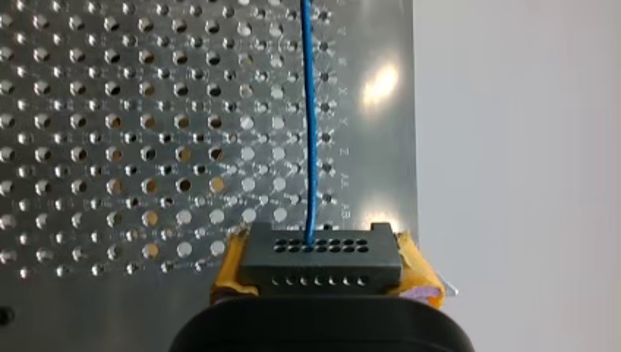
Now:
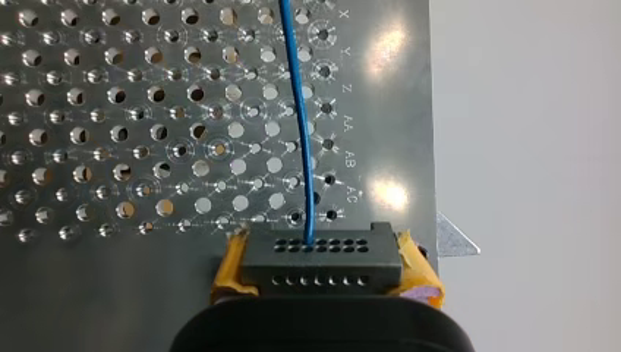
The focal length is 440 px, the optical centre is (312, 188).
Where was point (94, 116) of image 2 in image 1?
[93, 170]
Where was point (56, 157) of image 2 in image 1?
[57, 205]
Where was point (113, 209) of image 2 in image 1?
[105, 250]
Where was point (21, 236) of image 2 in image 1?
[22, 272]
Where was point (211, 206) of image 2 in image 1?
[191, 250]
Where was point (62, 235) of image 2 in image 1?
[58, 272]
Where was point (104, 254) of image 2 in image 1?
[98, 290]
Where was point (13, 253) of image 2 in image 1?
[16, 286]
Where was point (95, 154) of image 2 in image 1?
[92, 204]
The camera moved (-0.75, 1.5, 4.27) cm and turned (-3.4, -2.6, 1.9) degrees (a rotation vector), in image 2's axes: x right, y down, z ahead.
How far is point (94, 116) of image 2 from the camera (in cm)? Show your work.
Match in image 1: (93, 170)
Lens distortion: small
Corrected for the turn = (93, 170) rotated by (3.4, 2.6, -1.9) degrees = (116, 151)
Disparity in y = 151 − 116 = 35 px
Pixels from centre = 151 − 188 = -37 px
Depth = (focal length × move down − pixels from centre × move ahead) / disparity = (440 × 1.5 − (-37) × 4.27) / 35 = (660 − (-157.99)) / 35 = 817.99 / 35 = 23.4 cm
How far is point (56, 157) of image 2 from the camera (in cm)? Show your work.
Match in image 1: (57, 205)
Lens distortion: small
Corrected for the turn = (57, 205) rotated by (3.4, 2.6, -1.9) degrees = (84, 187)
Disparity in y = 187 − 157 = 30 px
Pixels from centre = 187 − 188 = -1 px
Depth = (focal length × move down − pixels from centre × move ahead) / disparity = (440 × 1.5 − (-1) × 4.27) / 30 = (660 − (-4.27)) / 30 = 664.27 / 30 = 22.1 cm
